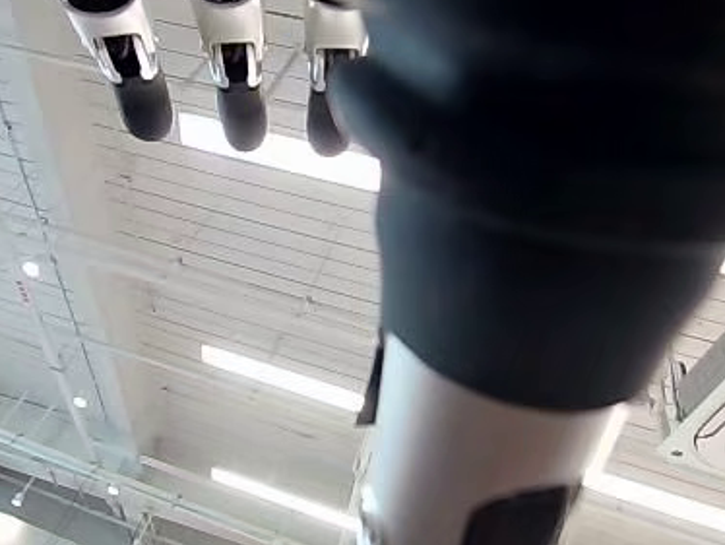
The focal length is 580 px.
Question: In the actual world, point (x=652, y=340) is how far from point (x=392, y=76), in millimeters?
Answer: 40 mm

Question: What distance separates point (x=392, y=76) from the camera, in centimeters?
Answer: 6.2 cm

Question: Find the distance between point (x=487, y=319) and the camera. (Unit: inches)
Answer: 2.6 in

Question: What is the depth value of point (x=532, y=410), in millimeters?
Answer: 73 mm

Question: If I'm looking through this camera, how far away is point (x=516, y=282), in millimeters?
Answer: 63 mm

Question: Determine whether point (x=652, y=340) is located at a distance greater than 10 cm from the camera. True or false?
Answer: false

